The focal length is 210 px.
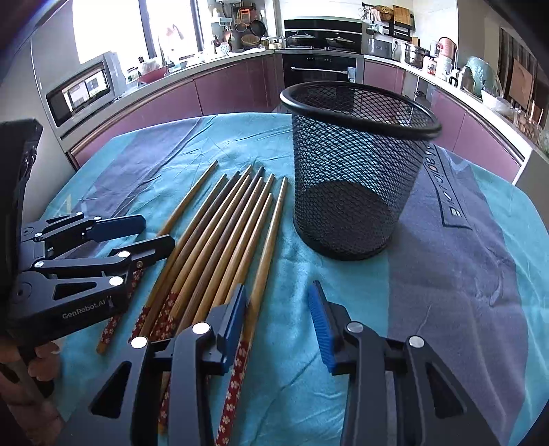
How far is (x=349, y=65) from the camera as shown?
1.43m

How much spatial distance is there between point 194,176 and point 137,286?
12.9 cm

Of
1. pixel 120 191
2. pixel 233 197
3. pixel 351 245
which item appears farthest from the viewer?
pixel 120 191

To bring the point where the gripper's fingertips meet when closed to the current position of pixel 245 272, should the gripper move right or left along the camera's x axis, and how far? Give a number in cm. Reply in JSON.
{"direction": "left", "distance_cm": 2.1}

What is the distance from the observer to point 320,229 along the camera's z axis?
0.428ft

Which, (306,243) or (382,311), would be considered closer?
(382,311)

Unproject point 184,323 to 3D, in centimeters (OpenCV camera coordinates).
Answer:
(-5.6, 5.2, 11.2)

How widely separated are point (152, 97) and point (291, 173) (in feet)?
2.72

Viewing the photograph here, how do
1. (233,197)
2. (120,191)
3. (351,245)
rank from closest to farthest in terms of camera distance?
1. (351,245)
2. (233,197)
3. (120,191)

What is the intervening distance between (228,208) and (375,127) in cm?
13.1

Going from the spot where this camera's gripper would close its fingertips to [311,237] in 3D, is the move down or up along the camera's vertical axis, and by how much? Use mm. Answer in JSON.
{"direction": "up", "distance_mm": 36}

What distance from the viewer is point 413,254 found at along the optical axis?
5.23 inches

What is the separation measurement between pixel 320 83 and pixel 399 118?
5.8 centimetres

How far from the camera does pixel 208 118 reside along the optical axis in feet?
0.94

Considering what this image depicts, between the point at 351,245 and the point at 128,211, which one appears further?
the point at 128,211

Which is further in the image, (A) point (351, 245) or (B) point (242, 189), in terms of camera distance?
(B) point (242, 189)

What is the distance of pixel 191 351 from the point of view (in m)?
0.06

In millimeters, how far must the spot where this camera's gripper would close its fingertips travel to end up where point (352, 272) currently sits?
51

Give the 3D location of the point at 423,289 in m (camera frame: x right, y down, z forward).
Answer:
(0.101, 0.035, 0.116)

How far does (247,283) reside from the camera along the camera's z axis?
13.2 centimetres

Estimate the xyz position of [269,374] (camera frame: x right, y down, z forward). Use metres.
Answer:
(-0.004, 0.074, 0.097)

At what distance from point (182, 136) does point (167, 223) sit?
0.19 m

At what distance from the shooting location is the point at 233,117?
10.94 inches

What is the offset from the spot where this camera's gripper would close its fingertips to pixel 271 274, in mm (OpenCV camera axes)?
(-4, -13, 6)

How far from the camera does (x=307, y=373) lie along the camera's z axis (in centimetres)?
9.5

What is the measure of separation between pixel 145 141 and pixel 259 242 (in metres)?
0.32

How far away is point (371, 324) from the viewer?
10.8 centimetres
